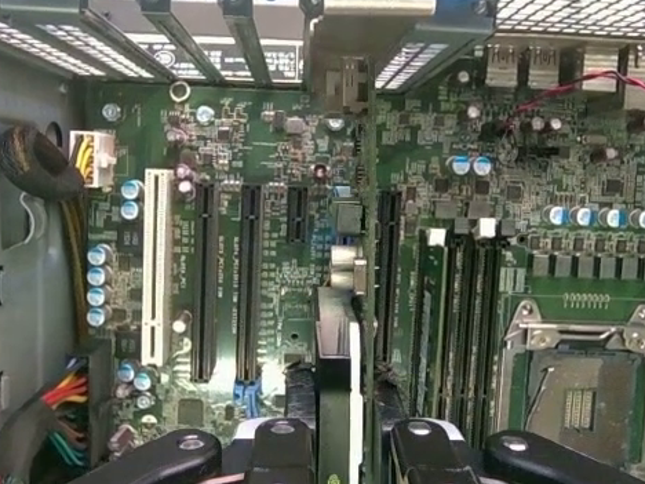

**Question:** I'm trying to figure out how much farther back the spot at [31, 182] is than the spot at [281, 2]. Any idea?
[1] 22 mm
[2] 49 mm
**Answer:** [2] 49 mm

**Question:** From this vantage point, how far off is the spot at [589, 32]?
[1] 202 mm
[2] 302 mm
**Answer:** [1] 202 mm

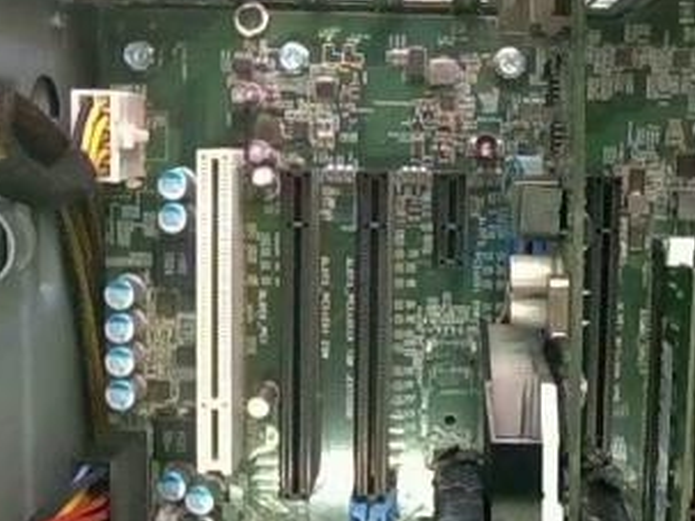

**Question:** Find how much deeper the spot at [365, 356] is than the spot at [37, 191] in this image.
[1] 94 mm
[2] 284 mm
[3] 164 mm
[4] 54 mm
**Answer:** [4] 54 mm

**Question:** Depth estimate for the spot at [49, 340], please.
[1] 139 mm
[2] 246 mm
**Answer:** [2] 246 mm

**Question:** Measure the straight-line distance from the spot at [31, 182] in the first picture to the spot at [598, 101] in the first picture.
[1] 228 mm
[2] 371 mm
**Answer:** [1] 228 mm

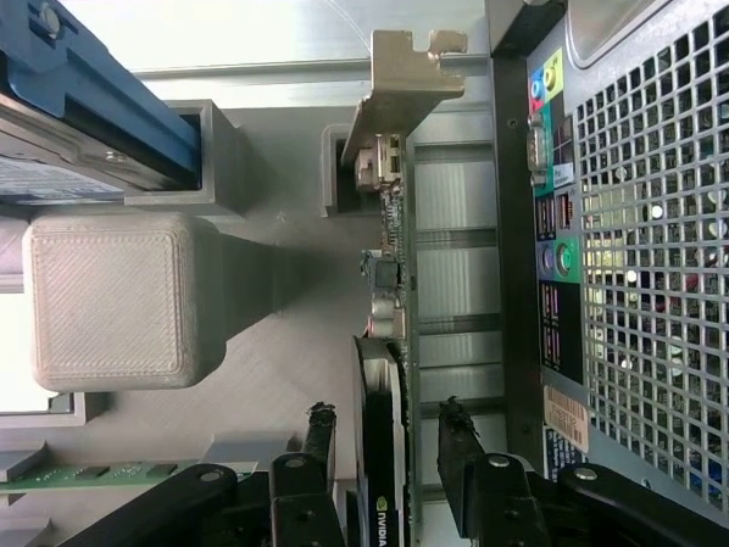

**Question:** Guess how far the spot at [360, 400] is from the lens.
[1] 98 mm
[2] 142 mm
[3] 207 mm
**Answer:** [2] 142 mm

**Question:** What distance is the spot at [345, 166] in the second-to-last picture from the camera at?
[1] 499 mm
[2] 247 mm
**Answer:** [2] 247 mm

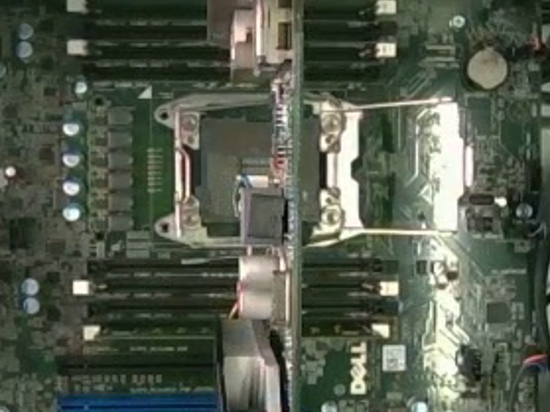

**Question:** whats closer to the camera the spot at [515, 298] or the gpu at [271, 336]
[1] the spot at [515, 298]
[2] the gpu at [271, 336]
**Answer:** [2] the gpu at [271, 336]

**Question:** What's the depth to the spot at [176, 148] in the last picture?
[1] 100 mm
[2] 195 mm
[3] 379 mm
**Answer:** [3] 379 mm

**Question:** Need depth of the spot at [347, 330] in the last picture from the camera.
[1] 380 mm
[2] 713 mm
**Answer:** [1] 380 mm

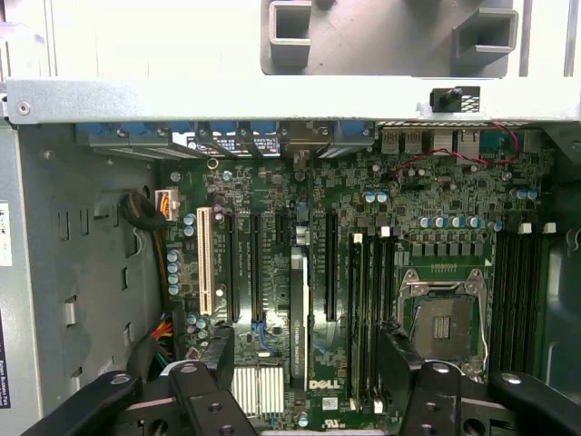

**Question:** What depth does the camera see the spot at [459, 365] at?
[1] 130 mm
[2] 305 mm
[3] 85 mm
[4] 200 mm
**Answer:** [2] 305 mm

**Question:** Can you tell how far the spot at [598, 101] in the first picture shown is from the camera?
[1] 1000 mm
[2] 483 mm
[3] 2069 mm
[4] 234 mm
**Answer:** [4] 234 mm

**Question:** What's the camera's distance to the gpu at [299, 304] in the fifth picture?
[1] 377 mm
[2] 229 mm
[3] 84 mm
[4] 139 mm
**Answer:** [2] 229 mm

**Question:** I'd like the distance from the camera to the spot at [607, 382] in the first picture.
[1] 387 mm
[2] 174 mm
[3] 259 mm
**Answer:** [3] 259 mm

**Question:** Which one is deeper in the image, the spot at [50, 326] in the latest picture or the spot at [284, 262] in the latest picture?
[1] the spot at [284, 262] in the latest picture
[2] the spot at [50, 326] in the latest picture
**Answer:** [1] the spot at [284, 262] in the latest picture

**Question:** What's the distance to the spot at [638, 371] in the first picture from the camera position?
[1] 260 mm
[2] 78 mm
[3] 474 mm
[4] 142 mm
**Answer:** [1] 260 mm

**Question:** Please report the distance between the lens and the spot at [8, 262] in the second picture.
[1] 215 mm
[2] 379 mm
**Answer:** [1] 215 mm

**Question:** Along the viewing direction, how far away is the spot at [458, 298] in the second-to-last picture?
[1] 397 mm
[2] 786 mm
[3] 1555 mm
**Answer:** [1] 397 mm

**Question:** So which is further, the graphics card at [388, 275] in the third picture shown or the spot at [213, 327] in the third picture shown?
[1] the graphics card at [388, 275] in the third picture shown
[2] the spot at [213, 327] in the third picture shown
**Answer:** [1] the graphics card at [388, 275] in the third picture shown

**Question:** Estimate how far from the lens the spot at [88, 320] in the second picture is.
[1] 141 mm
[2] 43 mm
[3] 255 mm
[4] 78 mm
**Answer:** [3] 255 mm

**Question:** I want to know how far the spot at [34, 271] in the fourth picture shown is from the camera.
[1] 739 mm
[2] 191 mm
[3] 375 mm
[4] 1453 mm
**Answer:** [3] 375 mm

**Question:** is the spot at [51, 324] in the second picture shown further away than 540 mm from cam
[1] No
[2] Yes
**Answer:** [1] No

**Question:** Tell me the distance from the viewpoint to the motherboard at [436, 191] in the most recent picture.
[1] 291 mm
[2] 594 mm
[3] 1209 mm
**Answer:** [1] 291 mm

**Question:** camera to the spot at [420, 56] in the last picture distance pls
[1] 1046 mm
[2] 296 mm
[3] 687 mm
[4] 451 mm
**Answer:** [2] 296 mm

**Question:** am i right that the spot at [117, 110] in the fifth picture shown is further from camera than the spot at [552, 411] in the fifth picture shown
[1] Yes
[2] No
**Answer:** [1] Yes

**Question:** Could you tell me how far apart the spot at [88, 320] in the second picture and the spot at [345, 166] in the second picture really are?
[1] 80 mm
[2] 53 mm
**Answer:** [1] 80 mm

